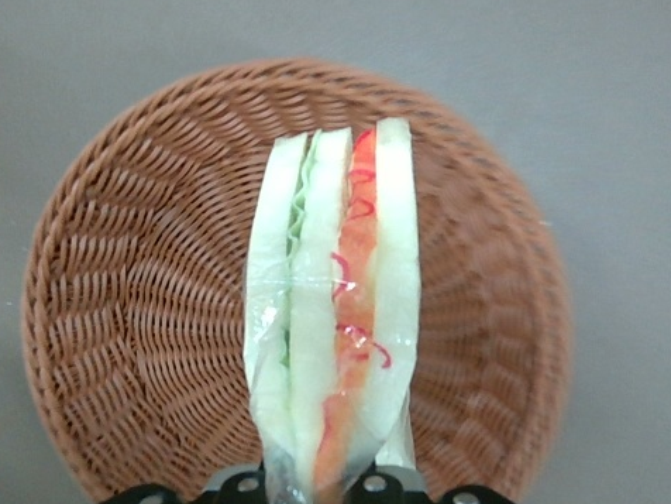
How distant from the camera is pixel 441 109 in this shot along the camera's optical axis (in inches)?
10.24

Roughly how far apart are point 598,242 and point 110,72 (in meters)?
0.308

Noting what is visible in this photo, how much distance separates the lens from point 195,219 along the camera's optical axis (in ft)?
1.077

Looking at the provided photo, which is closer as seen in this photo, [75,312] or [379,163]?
[379,163]

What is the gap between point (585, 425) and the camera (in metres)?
0.327

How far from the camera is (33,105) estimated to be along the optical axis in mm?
348

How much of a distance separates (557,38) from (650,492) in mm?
282

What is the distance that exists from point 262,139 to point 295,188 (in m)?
0.157

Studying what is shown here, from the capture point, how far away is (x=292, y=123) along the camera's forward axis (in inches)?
11.76

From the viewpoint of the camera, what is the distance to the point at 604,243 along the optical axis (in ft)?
1.027

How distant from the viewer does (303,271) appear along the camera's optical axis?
14.6 centimetres

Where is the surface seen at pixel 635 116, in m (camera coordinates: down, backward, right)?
(-0.077, -0.302, 0.171)

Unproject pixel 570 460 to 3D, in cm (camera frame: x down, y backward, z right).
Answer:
(13.1, -33.1, 14.8)

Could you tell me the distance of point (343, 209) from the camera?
0.157m

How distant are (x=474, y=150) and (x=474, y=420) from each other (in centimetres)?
15.7

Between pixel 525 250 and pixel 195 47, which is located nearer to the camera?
pixel 525 250

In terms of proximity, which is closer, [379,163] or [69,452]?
[379,163]
